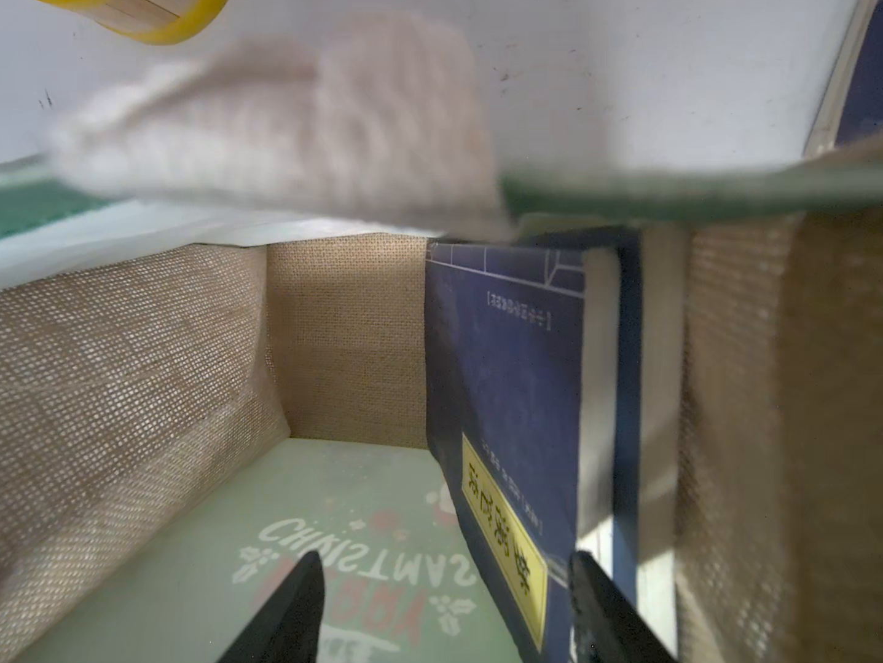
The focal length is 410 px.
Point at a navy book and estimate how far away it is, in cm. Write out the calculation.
Location: (521, 306)
Opposite edges: (517, 645), (523, 247)
Size in pixels = √((523 − 517)² + (645 − 247)²) = 398 px
Real size ≈ 13.2 cm
Depth = focal length × real size ÷ size in pixels = 410 × 13.2 ÷ 398 = 13.6 cm
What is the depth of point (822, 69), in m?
0.195
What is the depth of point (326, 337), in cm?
30.4
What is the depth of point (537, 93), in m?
0.231
